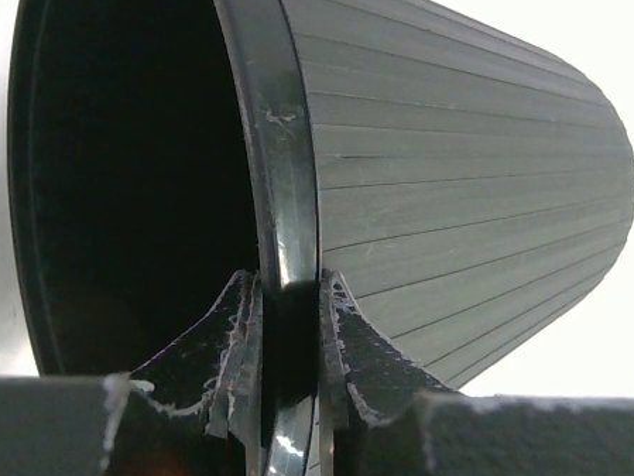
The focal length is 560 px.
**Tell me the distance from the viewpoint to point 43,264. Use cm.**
24.4 cm.

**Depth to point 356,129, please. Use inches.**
6.1 in.

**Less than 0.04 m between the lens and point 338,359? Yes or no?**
No.

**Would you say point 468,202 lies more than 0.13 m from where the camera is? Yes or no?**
Yes.

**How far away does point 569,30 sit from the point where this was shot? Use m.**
0.632 m.

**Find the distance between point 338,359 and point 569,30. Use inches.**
26.1 in.

